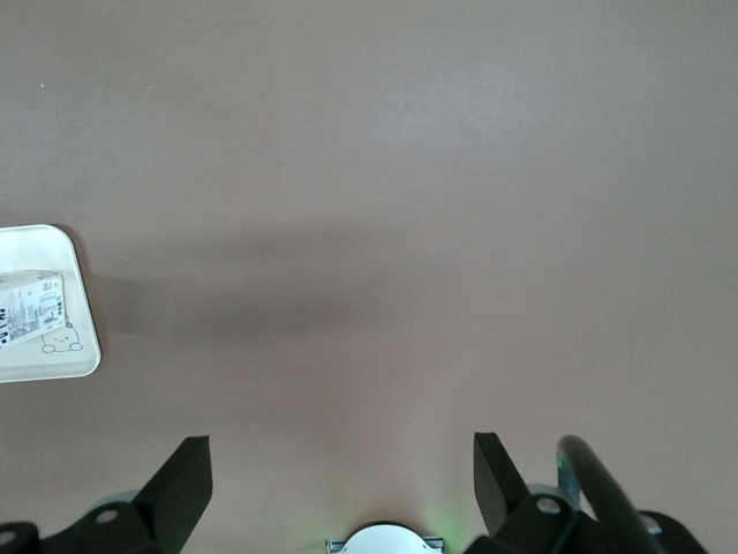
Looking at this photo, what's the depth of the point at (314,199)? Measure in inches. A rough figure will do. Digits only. 23
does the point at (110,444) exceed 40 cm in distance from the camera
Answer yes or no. yes
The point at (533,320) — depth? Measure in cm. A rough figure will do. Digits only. 61
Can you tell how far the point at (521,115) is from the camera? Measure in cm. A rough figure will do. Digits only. 54
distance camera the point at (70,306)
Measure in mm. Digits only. 616
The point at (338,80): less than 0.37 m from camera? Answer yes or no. no
